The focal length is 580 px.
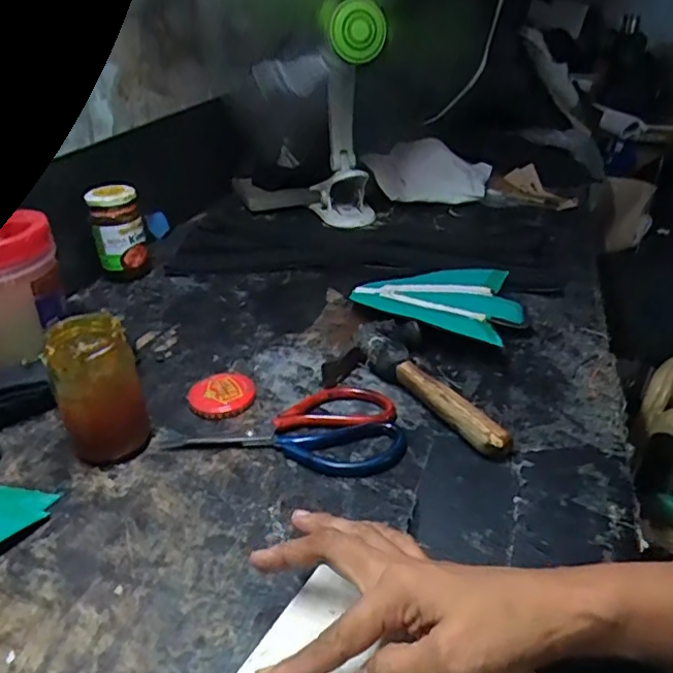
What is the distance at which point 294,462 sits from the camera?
45.7 cm

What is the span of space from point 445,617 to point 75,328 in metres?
0.34

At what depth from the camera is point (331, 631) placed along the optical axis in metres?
0.28

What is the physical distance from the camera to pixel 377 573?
30.6 cm

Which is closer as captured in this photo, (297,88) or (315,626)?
(315,626)

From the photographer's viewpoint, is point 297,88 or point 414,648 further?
point 297,88

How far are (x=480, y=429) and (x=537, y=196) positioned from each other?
0.64 meters

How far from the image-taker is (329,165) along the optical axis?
36.51 inches

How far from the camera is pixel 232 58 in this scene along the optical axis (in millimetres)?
1031

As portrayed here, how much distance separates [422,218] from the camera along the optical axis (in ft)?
2.99

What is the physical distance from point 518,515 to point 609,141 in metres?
1.21

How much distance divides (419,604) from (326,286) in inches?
19.69

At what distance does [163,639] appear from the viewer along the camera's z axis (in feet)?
1.10

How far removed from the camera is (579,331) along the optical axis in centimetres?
61.6

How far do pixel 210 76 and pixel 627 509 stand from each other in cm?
93.6

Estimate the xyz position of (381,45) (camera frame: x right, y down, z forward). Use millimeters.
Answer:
(57, -366, 730)

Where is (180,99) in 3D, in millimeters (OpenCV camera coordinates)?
(-244, -370, 905)

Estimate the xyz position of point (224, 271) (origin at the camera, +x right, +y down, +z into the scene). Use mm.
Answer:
(-150, -87, 777)

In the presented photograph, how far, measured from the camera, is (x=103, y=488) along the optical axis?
0.44m

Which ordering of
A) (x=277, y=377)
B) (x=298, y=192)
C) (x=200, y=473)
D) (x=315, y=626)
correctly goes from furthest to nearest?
(x=298, y=192) → (x=277, y=377) → (x=200, y=473) → (x=315, y=626)

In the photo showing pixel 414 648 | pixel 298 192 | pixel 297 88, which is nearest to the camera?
pixel 414 648

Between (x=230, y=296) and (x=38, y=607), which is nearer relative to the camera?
(x=38, y=607)

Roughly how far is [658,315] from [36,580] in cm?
124.1
